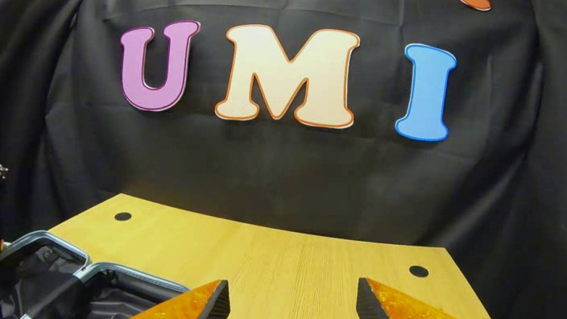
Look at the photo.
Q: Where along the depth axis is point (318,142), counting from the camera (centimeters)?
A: 70.5 centimeters
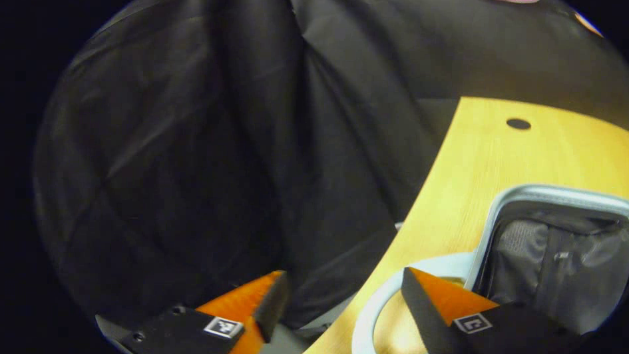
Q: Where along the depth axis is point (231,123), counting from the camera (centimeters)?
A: 49.0 centimeters
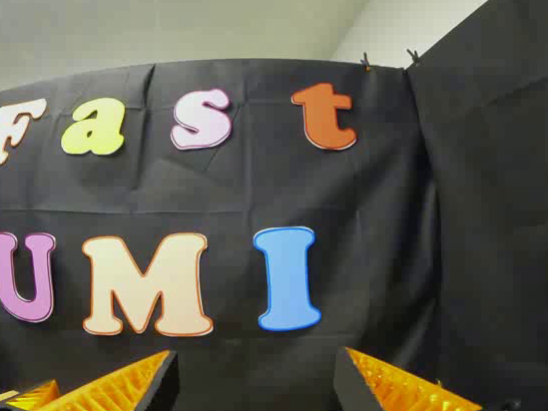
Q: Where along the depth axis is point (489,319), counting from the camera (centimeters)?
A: 63.8 centimeters
